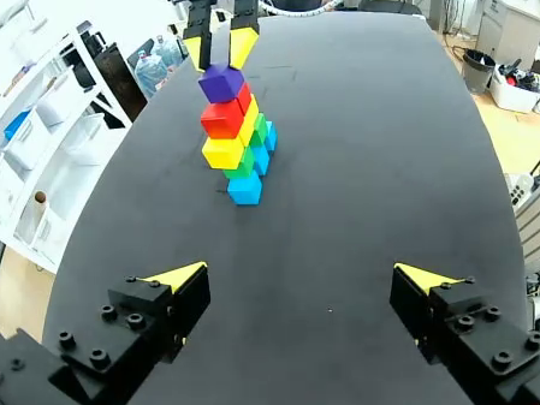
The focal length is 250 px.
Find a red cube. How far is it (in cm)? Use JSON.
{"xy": [221, 118], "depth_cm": 22.6}
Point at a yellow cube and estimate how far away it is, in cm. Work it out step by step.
Pixel: (224, 154)
Edges: (202, 153), (243, 153)
Size in the image = 243 - 202 = 41 px
Real size ≈ 4.3 cm
Distance from the camera = focal length * real size / size in the image = 250 * 4.3 / 41 = 26.2 cm
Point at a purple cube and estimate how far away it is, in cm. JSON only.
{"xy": [221, 82], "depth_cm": 21.5}
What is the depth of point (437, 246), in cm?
23.8
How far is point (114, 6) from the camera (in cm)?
151.1
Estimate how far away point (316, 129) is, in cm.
36.7
